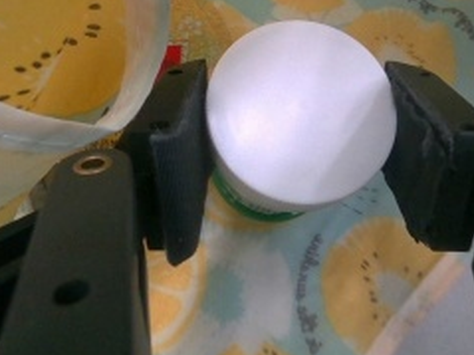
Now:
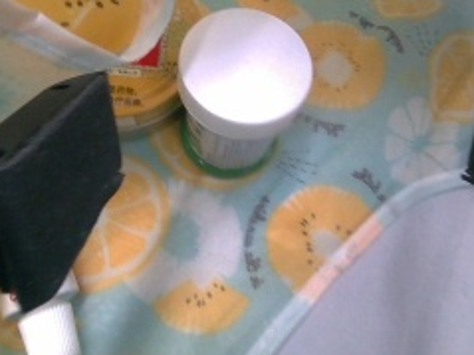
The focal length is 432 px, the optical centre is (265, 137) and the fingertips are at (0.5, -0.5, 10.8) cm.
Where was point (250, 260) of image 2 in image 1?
[305, 317]
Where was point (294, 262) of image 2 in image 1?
[356, 318]
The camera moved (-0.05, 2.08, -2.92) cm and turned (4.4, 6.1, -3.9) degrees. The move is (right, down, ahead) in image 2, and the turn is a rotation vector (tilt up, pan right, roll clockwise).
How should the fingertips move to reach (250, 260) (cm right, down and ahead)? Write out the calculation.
Match in image 1: (305, 317)
Lens distortion: small
Without the rotation = (305, 317) rotated by (-4.4, -6.1, 3.9) degrees = (246, 358)
Parallax in y = 358 - 260 = 98 px
Pixels from centre = 358 - 137 = 221 px
Depth = (focal length * move down - pixels from centre * move ahead) / parallax = (432 * 2.08 - 221 * (-2.92)) / 98 = (898.56 - (-645.32)) / 98 = 1543.88 / 98 = 15.8 cm
Right of the camera = (x - centre x) * depth / focal length = (250 - 265) * 15.8 / 432 = -0.5 cm
Down from the camera = (y - centre y) * depth / focal length = (260 - 137) * 15.8 / 432 = 4.5 cm
Offset = (right, down, depth) - fingertips = (-0.5, 4.5, 15.8) - (0.5, -0.5, 10.8) = (-1.0, 5.0, 5.0) cm
Would closing now pinch that exact spot? no
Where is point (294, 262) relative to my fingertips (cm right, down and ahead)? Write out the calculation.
Match in image 1: (356, 318)
Lens distortion: small
Without the rotation = (356, 318) rotated by (-4.4, -6.1, 3.9) degrees = (297, 360)
Parallax in y = 360 - 262 = 98 px
Pixels from centre = 360 - 137 = 223 px
Depth = (focal length * move down - pixels from centre * move ahead) / parallax = (432 * 2.08 - 223 * (-2.92)) / 98 = (898.56 - (-651.16)) / 98 = 1549.72 / 98 = 15.8 cm
Right of the camera = (x - centre x) * depth / focal length = (294 - 265) * 15.8 / 432 = 1.1 cm
Down from the camera = (y - centre y) * depth / focal length = (262 - 137) * 15.8 / 432 = 4.6 cm
Offset = (right, down, depth) - fingertips = (1.1, 4.6, 15.8) - (0.5, -0.5, 10.8) = (0.6, 5.1, 5.0) cm
Would closing now pinch that exact spot? no
